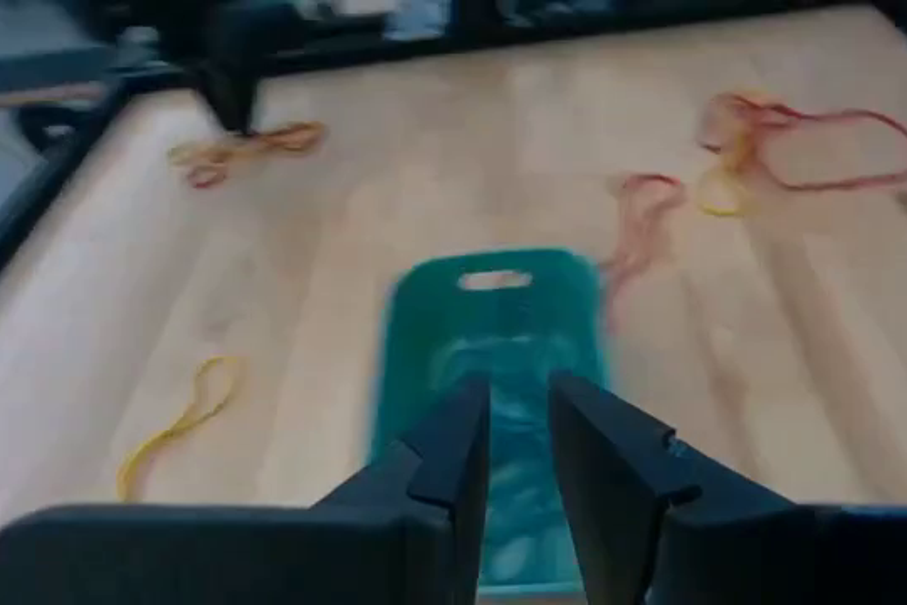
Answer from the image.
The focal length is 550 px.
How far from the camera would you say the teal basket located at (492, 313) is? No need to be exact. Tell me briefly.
About 29 centimeters.
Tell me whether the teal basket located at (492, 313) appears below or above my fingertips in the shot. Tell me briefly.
The teal basket located at (492, 313) appears above the fingertips in the shot.
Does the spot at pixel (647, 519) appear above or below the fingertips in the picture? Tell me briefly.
In the picture, the spot at pixel (647, 519) is below the fingertips.
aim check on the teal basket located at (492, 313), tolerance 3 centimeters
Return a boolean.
false
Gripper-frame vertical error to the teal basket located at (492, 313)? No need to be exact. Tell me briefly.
Move 5 centimeters down.
